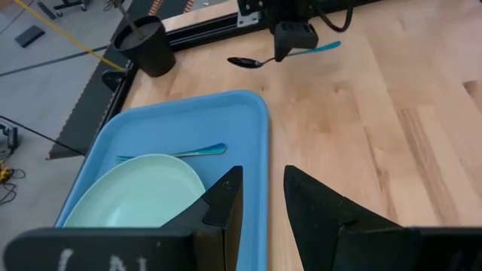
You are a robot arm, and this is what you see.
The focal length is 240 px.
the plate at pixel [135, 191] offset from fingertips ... Left: 7.6 in / down: 6.8 in / forward: 10.3 in.
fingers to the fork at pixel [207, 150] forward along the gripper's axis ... 11.3 in.
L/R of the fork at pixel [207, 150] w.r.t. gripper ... Left.
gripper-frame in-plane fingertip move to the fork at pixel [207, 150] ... Left: 2.8 in / down: 4.2 in.
